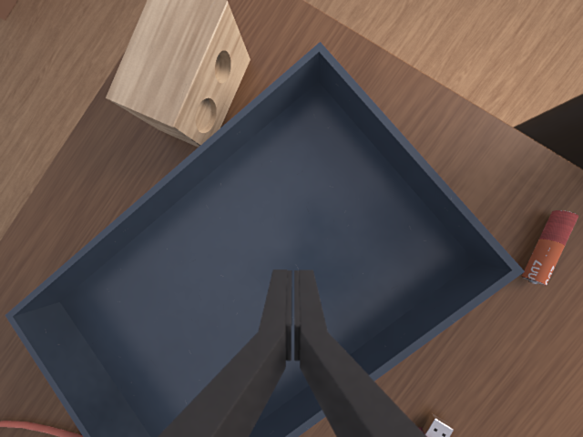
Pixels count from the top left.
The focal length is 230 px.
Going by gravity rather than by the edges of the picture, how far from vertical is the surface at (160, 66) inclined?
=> Approximately 90 deg
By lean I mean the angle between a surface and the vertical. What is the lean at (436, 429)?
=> Approximately 90 deg
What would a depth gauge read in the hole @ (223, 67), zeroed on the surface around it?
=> Approximately 0.8 cm
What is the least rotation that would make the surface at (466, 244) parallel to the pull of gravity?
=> Approximately 1 deg
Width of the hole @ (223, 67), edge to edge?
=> Approximately 1.7 cm
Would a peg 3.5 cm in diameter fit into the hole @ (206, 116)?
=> No
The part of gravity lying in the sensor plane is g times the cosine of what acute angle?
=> Approximately 84 deg
